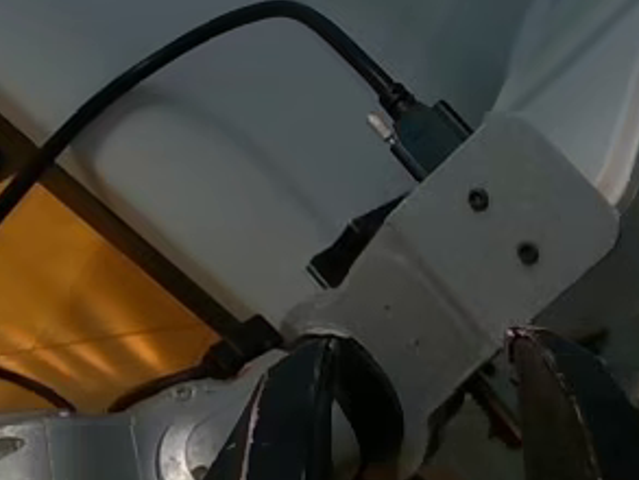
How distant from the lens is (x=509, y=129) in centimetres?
20.9

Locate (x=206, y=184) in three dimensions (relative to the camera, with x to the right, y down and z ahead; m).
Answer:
(-0.045, -0.023, 0.356)

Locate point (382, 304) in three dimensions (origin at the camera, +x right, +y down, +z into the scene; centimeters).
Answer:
(1.6, 1.6, 22.6)

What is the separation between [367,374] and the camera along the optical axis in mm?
233

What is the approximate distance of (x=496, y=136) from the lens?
209mm

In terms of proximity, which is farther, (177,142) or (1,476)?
(177,142)

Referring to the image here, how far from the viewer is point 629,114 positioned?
0.874ft

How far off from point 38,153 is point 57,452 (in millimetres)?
130

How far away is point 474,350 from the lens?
22.0 centimetres

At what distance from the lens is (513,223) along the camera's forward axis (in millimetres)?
211

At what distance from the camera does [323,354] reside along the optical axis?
0.098m

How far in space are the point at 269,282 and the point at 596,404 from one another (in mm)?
288

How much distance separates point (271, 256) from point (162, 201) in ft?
0.179

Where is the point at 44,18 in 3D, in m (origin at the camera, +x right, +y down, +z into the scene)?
(-0.099, -0.080, 0.319)

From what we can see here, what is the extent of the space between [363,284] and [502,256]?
0.120 ft

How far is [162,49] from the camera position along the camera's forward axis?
34.1cm

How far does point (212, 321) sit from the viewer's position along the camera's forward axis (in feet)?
1.229

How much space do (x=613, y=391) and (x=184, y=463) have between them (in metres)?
0.163

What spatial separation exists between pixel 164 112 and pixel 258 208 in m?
0.056
